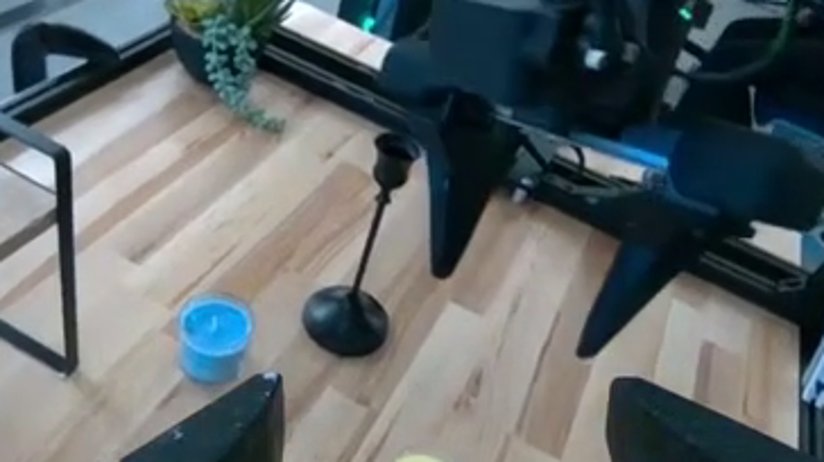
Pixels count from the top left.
Input: Trimming one side off the image so that the cup stays in, which side goes, the left or right?
Output: right
Input: If the robot turned its wrist camera as little as possible so that the cup ended up dead centre, would it turn left or right?
Output: left
